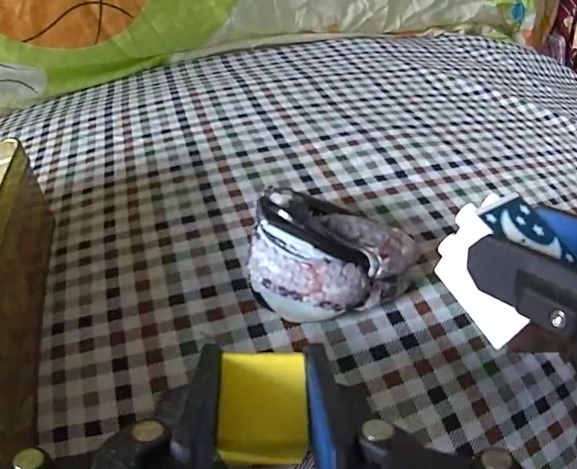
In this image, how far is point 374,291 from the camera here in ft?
0.479

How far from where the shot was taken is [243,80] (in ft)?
1.033

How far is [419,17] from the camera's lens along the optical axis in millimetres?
408

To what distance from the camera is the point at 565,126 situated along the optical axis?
0.299 m

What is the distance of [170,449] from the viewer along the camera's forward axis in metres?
0.071

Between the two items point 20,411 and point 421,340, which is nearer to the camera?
point 20,411

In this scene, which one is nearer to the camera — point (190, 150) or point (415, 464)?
point (415, 464)

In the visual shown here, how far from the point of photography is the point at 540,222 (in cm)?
11.9

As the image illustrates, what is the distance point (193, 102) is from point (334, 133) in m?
0.114

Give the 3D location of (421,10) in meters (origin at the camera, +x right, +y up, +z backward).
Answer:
(0.163, 0.270, -0.402)

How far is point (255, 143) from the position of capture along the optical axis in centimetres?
24.8

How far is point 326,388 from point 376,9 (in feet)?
1.373

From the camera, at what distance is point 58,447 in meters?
0.109

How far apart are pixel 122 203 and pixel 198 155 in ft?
0.192

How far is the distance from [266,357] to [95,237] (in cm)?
12.5

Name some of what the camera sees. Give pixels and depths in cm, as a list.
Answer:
- little sparkly pink coin purse [319,268]: 13.5 cm
- checked cloth [338,151]: 24.0 cm
- small yellow cube block [259,411]: 9.9 cm
- long gold metal tin [4,280]: 12.0 cm

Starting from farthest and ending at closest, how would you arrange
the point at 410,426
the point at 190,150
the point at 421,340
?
the point at 190,150
the point at 421,340
the point at 410,426

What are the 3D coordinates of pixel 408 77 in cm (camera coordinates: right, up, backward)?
(11.2, 14.6, -33.4)
